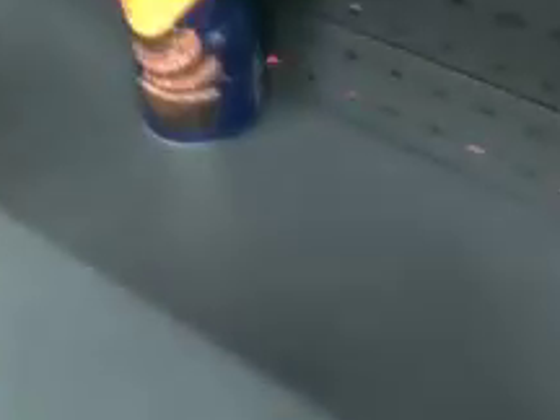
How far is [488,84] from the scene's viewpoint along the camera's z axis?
1.331 ft

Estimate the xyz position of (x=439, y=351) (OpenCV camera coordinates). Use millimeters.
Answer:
(70, 63, 371)

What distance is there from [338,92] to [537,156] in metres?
0.109

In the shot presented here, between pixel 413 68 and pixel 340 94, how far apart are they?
0.048 metres

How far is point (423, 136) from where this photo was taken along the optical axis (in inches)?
17.42

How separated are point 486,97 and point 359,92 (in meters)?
0.069

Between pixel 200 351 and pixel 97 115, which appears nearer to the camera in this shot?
pixel 200 351

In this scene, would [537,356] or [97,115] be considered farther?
[97,115]

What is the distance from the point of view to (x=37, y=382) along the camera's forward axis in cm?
36.4

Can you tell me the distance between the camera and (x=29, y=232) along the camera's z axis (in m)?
0.421

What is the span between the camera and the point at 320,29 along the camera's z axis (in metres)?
0.439

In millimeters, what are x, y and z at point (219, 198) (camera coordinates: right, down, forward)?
(-32, -5, 432)

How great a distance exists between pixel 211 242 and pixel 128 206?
0.050 m

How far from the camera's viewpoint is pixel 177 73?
0.416m

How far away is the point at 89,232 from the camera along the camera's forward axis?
0.420 metres

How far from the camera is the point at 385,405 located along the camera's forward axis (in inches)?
13.96

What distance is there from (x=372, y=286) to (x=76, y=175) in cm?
16.8

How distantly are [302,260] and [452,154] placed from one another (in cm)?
9.9

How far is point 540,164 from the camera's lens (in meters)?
0.416

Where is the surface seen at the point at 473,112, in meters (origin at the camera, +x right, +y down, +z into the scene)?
(0.093, -0.046, 0.418)
